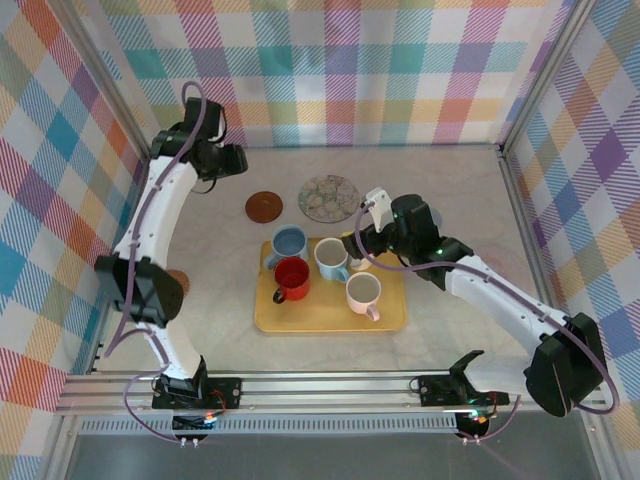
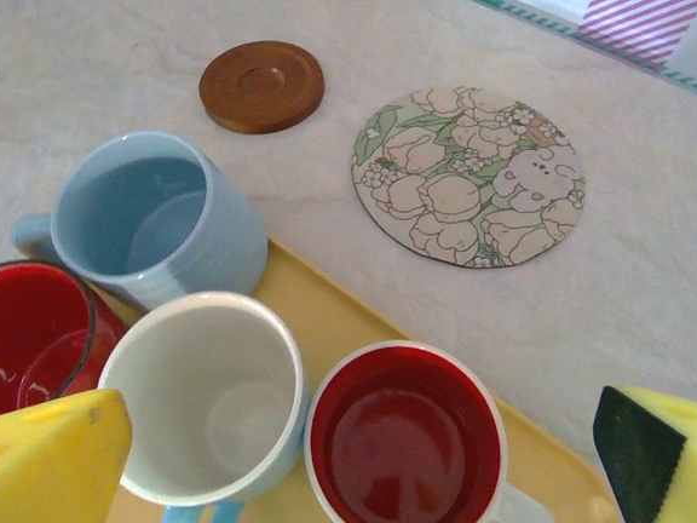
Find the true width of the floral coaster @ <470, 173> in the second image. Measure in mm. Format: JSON {"estimate_mm": 182}
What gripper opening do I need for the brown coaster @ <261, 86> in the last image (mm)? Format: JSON {"estimate_mm": 112}
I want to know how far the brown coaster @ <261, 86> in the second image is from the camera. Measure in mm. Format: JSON {"estimate_mm": 420}
